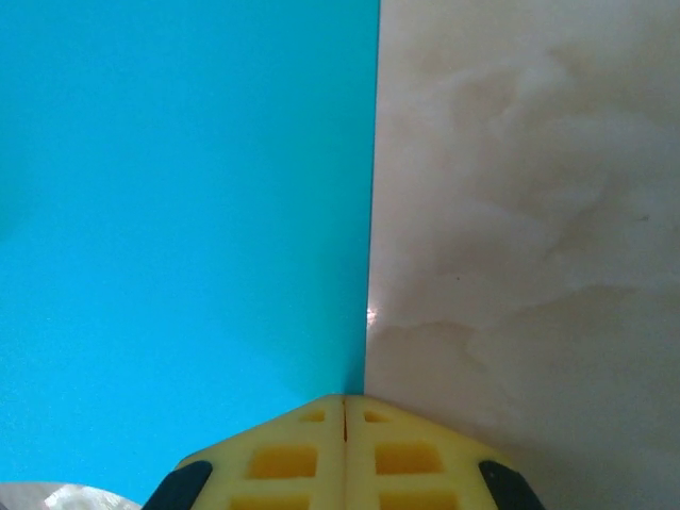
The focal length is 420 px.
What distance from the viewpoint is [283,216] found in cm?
8.5

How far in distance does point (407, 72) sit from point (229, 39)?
0.121 feet

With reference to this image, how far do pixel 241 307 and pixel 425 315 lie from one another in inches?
1.72

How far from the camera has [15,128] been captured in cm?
11.3

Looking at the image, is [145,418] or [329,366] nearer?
[329,366]

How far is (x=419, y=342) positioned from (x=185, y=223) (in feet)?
0.194

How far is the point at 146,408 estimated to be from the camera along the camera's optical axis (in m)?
0.122

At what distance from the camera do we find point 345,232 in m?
0.080

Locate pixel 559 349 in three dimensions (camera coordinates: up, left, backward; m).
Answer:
(-0.015, -0.034, -0.065)

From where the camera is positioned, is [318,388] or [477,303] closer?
[477,303]

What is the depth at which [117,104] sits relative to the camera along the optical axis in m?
0.097

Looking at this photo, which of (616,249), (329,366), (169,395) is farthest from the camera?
(169,395)

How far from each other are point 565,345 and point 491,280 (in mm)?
15

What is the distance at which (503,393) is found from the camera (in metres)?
0.072

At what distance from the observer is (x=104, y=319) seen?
0.391ft

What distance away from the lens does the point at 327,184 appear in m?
0.078

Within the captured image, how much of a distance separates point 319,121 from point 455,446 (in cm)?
6.0

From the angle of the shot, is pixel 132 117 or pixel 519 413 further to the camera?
pixel 132 117

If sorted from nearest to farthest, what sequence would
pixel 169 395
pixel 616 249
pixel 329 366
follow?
pixel 616 249, pixel 329 366, pixel 169 395

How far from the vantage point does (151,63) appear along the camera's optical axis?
0.089 m

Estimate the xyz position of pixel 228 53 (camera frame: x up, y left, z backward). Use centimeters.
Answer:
(3.9, 2.1, -8.0)

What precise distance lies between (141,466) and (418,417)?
0.102 m

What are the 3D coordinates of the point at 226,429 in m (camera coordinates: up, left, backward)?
(-0.046, 0.030, -0.111)
